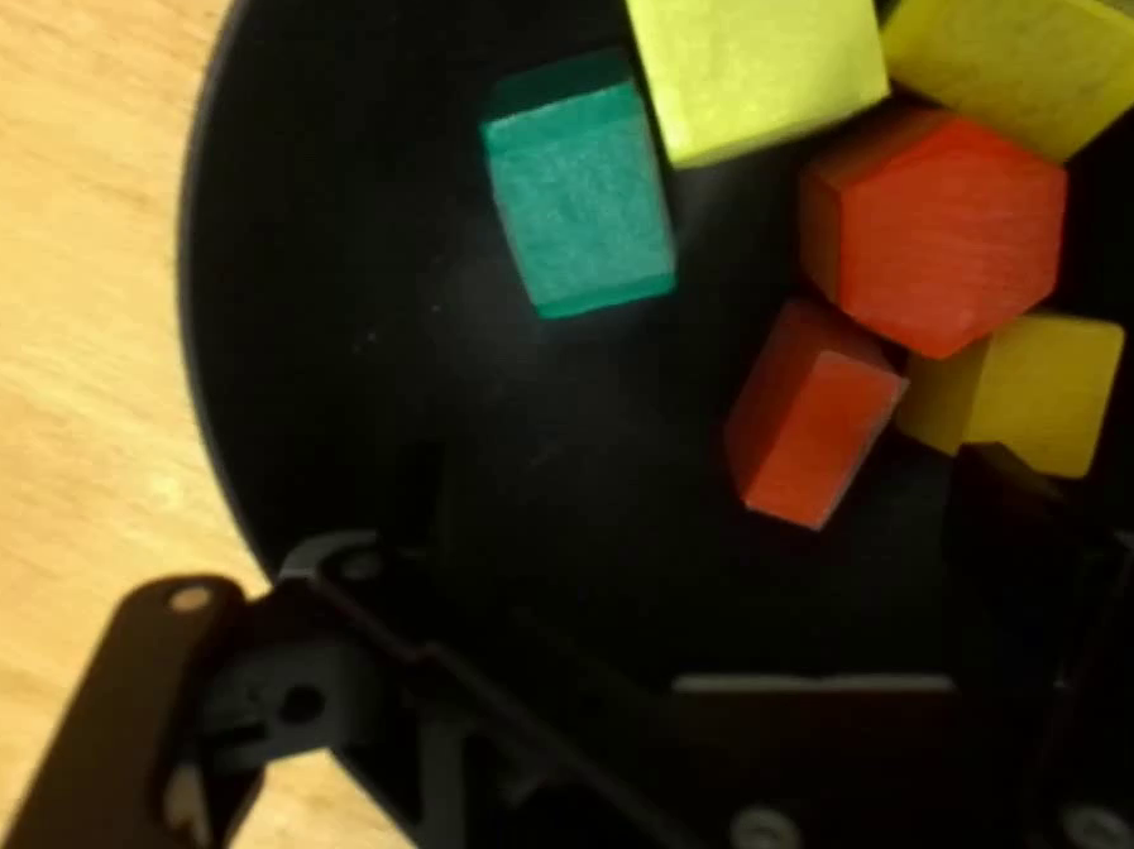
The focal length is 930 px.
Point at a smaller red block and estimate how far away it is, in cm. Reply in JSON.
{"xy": [821, 431], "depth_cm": 16.5}
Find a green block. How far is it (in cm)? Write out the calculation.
Location: (587, 205)
Edge pixels: (495, 205), (656, 166)
Size in pixels = √((656 − 495)² + (205 − 166)²) = 166 px
Actual size ≈ 2.6 cm
Distance = focal length × actual size / size in pixels = 930 × 2.6 / 166 = 14.6 cm
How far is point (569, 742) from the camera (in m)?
0.079
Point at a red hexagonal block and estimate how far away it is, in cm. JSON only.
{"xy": [947, 238], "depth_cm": 14.5}
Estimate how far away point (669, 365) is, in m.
0.189
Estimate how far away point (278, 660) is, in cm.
11.0
